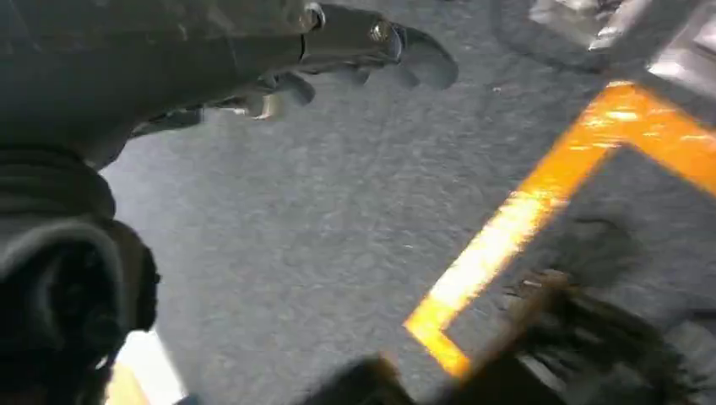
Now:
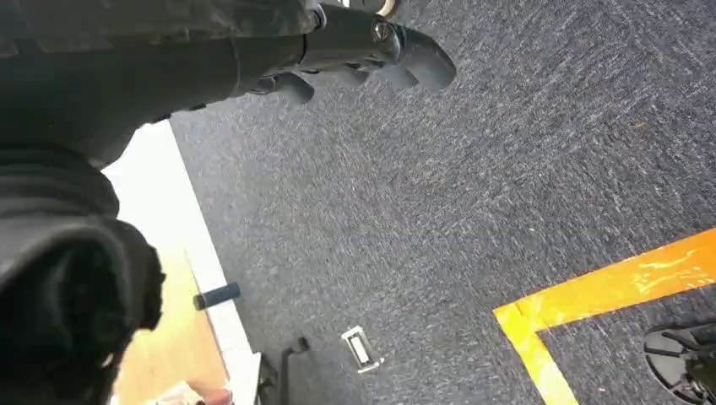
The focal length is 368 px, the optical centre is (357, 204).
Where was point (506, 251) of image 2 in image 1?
[399, 270]
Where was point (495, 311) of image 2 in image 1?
[405, 325]
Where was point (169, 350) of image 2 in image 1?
out of view
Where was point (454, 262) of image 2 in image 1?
[367, 294]
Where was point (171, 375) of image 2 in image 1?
out of view
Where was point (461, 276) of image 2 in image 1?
[375, 303]
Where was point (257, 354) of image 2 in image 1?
out of view
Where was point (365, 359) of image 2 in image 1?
out of view
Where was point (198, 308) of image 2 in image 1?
out of view
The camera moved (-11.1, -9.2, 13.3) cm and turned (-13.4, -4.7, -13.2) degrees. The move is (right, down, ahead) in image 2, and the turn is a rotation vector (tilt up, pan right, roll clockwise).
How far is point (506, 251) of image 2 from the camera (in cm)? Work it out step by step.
In image 1: (399, 270)
Lens distortion: small
Without the rotation = (399, 270) rotated by (13.4, 4.7, 13.2) degrees = (422, 195)
Disparity in x = 422 - 506 = -84 px
Pixels from centre = 422 - 357 = 65 px
Depth = (focal length × move right - pixels from centre × move ahead) / disparity = (368 × (-11.1) - 65 × 13.3) / (-84) = (-4084.8 - 864.5) / (-84) = -4949.3 / (-84) = 58.9 cm
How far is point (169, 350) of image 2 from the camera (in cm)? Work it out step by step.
In image 1: out of view, so can't triangulate
Depth ≈ 131.0 cm
